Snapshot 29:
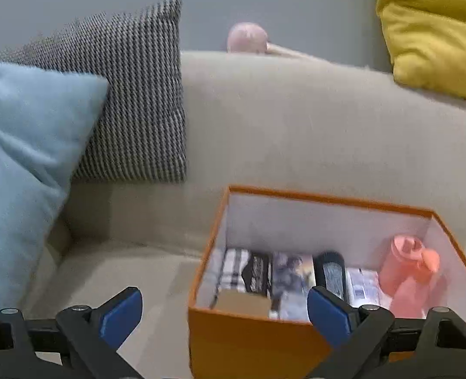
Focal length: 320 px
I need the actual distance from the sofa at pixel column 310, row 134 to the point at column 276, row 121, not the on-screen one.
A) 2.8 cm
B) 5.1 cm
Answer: B)
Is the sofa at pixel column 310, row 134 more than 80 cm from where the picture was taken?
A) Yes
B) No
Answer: B)
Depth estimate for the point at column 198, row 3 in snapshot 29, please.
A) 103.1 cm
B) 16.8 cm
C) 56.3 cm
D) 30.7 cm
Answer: C)
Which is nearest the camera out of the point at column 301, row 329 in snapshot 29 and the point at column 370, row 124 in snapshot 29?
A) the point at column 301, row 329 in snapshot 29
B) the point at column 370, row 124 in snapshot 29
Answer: A)
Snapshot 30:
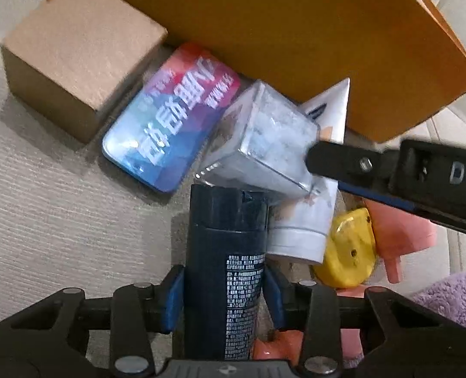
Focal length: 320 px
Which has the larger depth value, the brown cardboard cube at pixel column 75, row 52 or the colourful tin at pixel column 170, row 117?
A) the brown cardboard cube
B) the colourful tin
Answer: B)
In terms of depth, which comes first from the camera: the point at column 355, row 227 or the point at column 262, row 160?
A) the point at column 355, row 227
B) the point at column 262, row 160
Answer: B)
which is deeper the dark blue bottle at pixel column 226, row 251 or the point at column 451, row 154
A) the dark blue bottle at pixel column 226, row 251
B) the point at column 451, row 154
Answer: A)
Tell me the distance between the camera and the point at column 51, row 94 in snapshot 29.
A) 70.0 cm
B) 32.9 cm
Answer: B)
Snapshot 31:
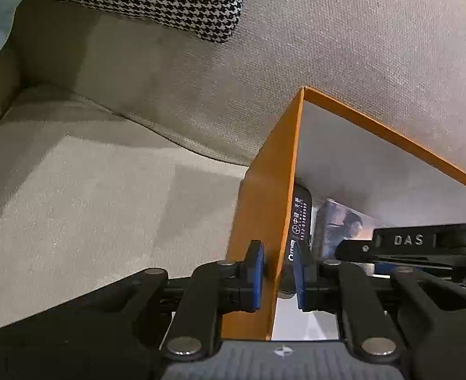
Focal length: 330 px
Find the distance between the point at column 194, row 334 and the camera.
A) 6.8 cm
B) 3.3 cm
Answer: A)
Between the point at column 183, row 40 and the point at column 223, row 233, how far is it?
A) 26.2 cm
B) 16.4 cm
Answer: B)
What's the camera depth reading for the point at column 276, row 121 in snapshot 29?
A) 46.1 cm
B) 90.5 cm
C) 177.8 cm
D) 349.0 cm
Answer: A)
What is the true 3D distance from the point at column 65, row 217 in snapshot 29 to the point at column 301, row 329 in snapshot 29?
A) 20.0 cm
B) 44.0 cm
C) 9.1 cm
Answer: B)
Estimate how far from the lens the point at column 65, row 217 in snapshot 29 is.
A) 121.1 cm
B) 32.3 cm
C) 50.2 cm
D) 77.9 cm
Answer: C)
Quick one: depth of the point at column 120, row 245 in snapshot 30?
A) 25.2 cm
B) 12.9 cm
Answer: B)
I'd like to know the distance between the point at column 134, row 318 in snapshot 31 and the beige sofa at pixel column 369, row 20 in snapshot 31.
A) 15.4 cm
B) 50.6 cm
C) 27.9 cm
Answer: C)
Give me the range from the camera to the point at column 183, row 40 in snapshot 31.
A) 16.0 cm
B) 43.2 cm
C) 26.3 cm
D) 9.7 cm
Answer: C)
